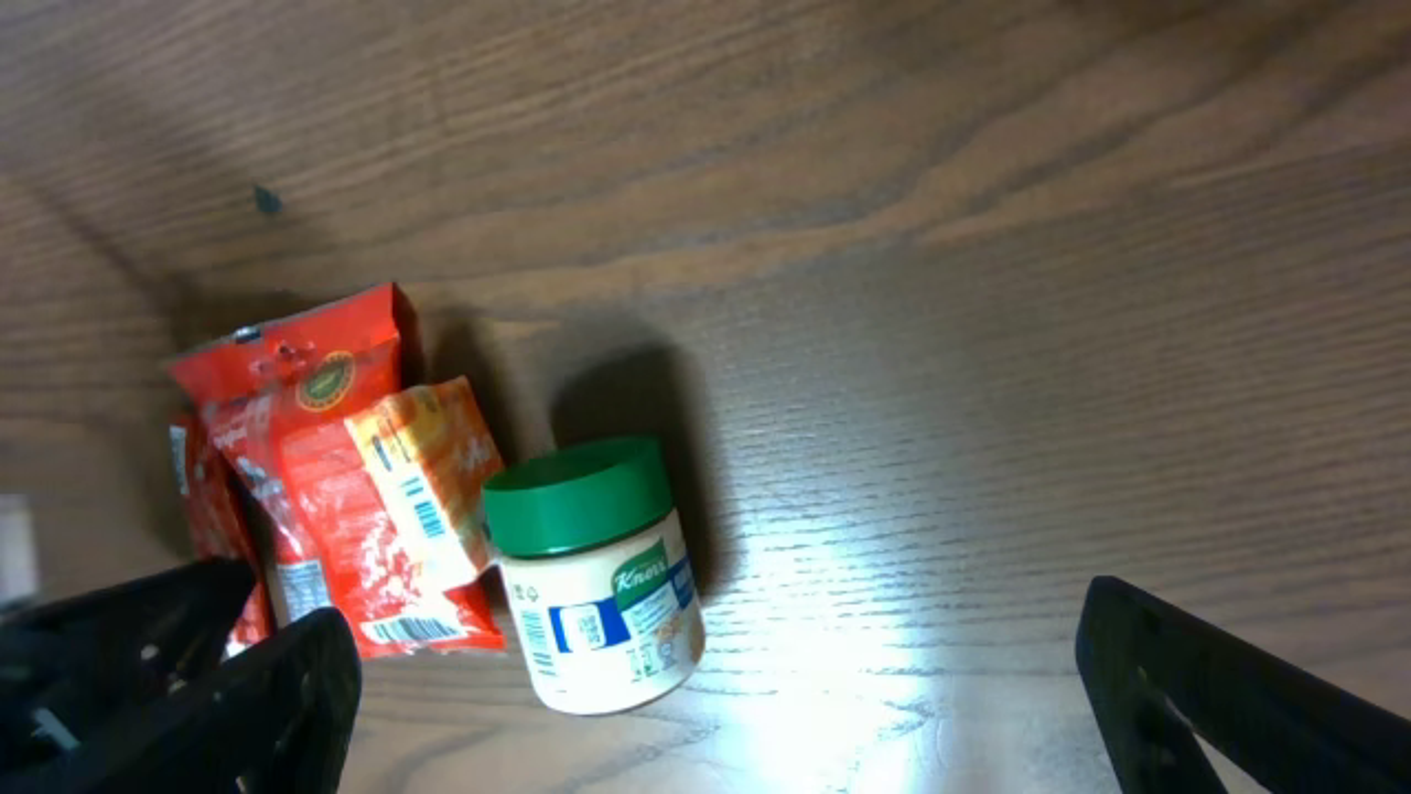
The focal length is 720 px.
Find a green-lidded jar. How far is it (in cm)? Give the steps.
Location: (580, 508)
Edge pixels: (509, 601), (687, 555)
Span in pixels = √((687 − 509)² + (601 − 555)²) = 184 px
True span ≈ 6.3 cm
Distance = focal length × true span / span in pixels = 720 × 6.3 / 184 = 24.7 cm
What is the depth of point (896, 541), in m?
0.268
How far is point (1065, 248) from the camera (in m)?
0.233
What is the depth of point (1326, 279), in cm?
21.5
